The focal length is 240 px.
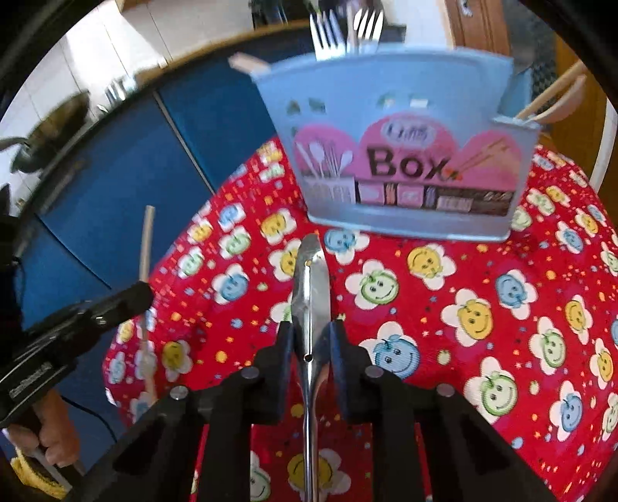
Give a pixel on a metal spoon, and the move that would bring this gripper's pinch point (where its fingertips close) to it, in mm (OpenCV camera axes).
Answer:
(309, 293), offset (-1, -23, 0)

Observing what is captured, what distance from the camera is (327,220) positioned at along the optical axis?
0.209 metres

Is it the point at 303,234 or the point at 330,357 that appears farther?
the point at 303,234

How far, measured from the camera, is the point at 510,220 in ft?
0.424

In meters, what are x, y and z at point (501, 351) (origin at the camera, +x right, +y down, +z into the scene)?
(0.122, 0.053, 0.107)

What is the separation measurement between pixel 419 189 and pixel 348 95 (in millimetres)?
77

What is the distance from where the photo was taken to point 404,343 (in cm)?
13.4

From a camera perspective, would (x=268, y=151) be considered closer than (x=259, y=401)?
No

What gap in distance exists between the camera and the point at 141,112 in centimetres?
32.9

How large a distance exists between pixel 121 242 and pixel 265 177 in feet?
1.371

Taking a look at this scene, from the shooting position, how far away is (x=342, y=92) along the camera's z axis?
10.4 cm

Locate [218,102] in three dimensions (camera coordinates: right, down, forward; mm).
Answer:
(-225, -408, 445)

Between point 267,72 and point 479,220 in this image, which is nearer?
point 267,72

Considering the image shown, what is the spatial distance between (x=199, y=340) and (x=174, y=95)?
0.531m

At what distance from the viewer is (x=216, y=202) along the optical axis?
0.998ft

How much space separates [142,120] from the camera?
0.341 metres

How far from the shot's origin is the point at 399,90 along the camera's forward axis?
0.091 meters

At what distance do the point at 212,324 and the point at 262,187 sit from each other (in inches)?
7.20
